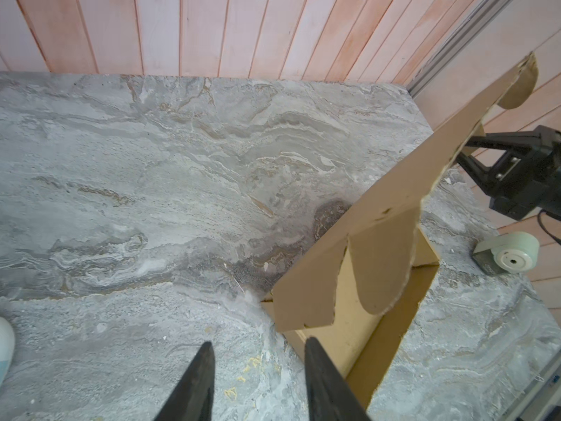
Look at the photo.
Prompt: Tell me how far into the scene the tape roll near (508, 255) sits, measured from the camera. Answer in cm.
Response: 49.4

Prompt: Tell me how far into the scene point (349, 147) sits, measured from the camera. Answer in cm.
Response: 54.7

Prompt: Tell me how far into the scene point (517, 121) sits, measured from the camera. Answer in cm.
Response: 63.3

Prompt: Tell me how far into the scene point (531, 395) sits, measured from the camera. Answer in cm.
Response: 46.0

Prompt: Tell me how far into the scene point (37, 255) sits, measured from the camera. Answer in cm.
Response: 25.1

